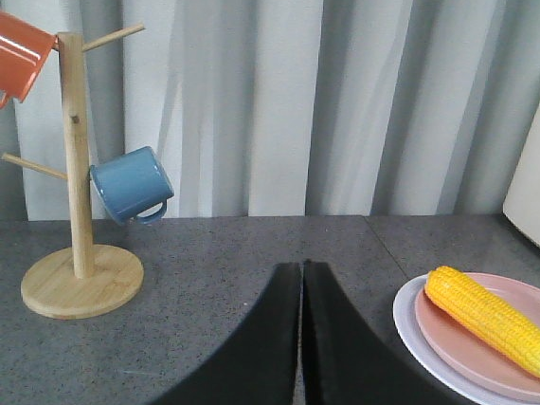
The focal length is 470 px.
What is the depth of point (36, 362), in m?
0.45
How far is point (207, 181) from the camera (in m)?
0.71
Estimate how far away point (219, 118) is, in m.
0.68
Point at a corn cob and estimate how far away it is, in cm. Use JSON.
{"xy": [496, 324], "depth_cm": 50.2}
